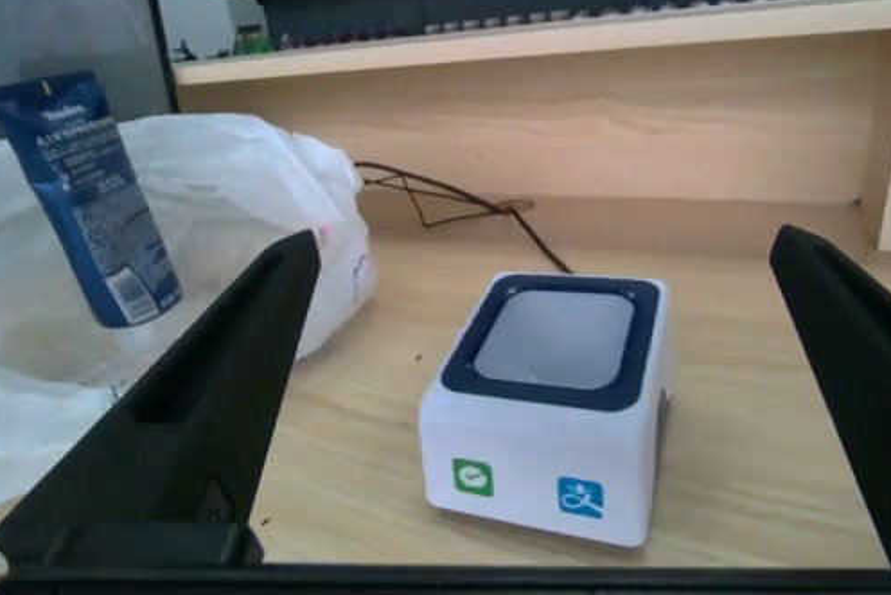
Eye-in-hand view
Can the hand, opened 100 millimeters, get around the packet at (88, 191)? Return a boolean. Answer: True
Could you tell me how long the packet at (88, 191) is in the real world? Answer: About 164 millimeters.
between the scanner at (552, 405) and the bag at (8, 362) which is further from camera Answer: The bag.
